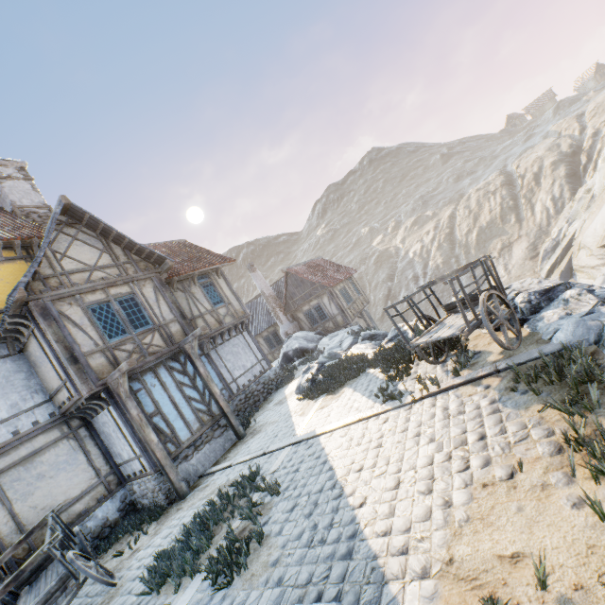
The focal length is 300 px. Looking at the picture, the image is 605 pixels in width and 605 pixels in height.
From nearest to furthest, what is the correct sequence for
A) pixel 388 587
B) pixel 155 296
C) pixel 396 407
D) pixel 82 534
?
pixel 388 587, pixel 396 407, pixel 82 534, pixel 155 296

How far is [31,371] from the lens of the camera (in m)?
9.57

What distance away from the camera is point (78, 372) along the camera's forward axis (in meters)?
8.46

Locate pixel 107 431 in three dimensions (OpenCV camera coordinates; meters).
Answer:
(-6.28, 4.15, 9.73)

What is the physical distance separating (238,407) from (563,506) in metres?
12.2

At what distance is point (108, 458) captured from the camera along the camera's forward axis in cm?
993

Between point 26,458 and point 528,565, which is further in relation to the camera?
point 26,458

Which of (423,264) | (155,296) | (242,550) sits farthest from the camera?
(423,264)

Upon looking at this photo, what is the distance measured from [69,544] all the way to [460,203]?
201 feet

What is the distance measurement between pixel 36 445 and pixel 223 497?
20.2ft

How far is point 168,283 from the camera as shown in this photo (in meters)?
13.3

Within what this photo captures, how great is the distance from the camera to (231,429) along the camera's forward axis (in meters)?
11.1

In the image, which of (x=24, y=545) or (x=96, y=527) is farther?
(x=96, y=527)

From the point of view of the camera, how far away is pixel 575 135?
140 ft

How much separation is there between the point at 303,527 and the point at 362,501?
1015mm

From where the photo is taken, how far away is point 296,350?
62.2 feet

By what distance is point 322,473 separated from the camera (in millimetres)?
5641

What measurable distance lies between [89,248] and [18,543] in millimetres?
8150

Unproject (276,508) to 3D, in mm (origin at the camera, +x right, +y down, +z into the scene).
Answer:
(-469, 3712, 5461)

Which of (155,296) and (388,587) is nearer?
(388,587)

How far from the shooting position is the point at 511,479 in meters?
3.30

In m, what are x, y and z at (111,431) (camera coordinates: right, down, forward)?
(-6.07, 4.09, 9.59)

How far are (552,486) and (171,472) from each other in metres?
8.96
